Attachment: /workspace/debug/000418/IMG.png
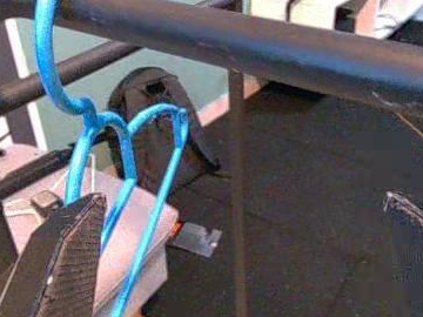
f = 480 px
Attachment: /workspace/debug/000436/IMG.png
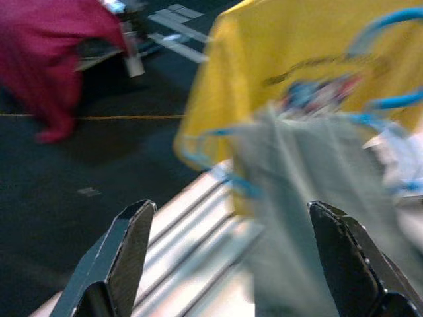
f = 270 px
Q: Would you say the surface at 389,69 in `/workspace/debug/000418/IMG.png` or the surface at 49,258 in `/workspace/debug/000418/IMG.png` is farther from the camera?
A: The surface at 389,69 in `/workspace/debug/000418/IMG.png`
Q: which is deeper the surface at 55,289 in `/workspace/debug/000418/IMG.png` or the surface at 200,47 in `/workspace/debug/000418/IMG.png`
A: The surface at 200,47 in `/workspace/debug/000418/IMG.png`
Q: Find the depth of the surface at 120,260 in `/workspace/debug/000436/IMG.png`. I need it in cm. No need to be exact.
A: 8 centimetres
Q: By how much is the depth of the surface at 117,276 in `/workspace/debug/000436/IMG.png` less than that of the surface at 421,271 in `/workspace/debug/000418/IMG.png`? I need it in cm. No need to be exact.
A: 2 centimetres
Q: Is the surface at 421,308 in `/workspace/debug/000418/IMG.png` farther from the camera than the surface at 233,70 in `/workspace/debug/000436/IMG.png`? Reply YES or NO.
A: NO
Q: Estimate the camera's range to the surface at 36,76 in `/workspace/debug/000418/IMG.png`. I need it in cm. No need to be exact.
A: 29 centimetres
